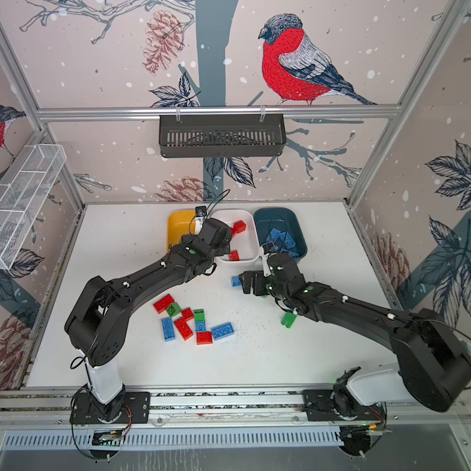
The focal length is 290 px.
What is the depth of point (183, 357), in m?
0.851
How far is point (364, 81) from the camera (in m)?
0.895
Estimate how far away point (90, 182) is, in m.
1.196
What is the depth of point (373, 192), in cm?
117.6
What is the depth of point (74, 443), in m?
0.692
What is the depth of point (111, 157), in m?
1.101
